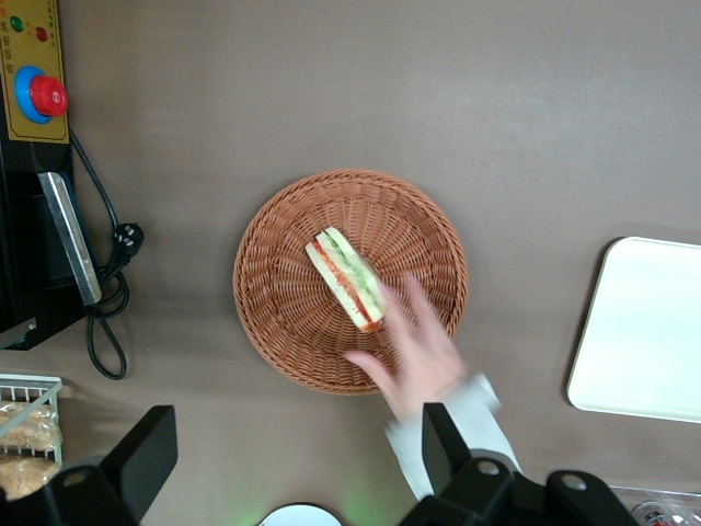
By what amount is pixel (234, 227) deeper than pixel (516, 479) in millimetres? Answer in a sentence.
The distance from the camera to pixel (234, 227) exceeds that to pixel (516, 479) by 460 millimetres.
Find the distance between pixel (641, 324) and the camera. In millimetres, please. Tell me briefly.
The picture puts pixel (641, 324) at a depth of 609 millimetres.
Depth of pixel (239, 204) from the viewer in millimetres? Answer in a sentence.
Seen from the camera, pixel (239, 204) lies at a depth of 560 millimetres.
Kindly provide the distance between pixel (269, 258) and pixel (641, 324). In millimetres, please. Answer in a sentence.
Measured point to point, pixel (269, 258) and pixel (641, 324) are 536 millimetres apart.
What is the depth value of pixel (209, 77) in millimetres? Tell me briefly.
Pixel (209, 77) appears at a camera distance of 522 millimetres.
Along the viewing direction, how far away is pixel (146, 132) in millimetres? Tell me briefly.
The picture puts pixel (146, 132) at a depth of 536 millimetres.
